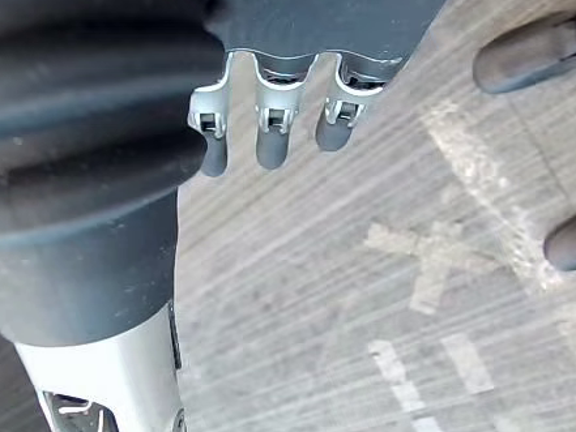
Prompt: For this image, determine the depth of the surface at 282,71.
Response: 5.5 inches.

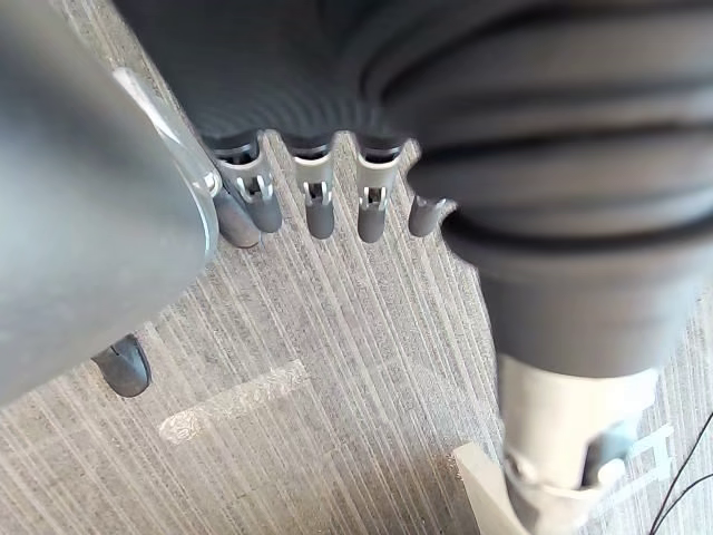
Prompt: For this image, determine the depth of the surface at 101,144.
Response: 5.2 inches.

